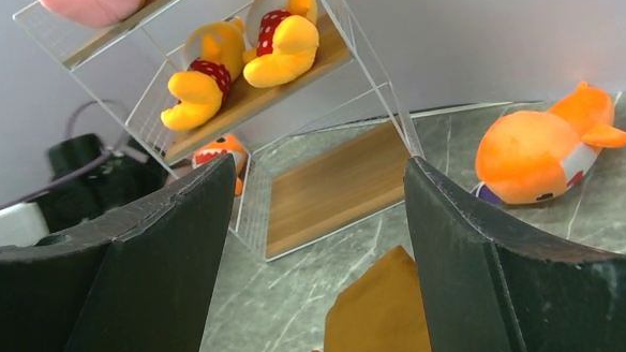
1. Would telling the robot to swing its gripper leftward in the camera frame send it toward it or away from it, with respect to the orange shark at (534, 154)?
Away from it
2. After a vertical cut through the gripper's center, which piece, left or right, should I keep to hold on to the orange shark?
Right
